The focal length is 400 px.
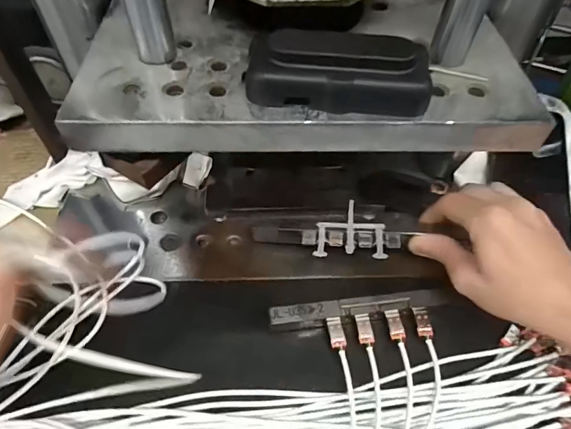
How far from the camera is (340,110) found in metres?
0.225

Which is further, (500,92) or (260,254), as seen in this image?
(260,254)

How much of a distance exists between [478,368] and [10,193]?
48.3 centimetres

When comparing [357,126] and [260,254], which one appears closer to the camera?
[357,126]

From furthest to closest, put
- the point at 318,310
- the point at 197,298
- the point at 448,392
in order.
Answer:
the point at 197,298, the point at 318,310, the point at 448,392

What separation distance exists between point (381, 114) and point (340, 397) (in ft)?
0.652

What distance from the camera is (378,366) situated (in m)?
0.300

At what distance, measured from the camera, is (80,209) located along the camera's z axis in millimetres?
466

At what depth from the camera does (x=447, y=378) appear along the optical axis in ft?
0.957

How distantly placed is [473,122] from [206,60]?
16.7 centimetres

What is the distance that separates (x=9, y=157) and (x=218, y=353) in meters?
0.349

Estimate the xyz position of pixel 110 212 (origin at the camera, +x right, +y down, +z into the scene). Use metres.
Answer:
(-0.219, -0.002, 0.495)

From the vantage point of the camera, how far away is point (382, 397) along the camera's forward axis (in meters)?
0.281

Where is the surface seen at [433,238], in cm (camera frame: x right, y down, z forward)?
(12.1, 1.9, 32.4)

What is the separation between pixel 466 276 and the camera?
0.298m

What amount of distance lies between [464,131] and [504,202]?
10.3 centimetres

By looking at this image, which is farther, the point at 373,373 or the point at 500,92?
the point at 373,373

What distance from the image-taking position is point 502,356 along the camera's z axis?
1.025 ft

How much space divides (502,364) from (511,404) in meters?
0.032

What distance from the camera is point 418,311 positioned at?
334 millimetres

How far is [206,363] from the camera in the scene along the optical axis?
1.150 ft

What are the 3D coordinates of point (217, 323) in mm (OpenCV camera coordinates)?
(-62, 99, 361)

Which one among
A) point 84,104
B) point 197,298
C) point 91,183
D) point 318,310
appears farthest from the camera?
point 91,183
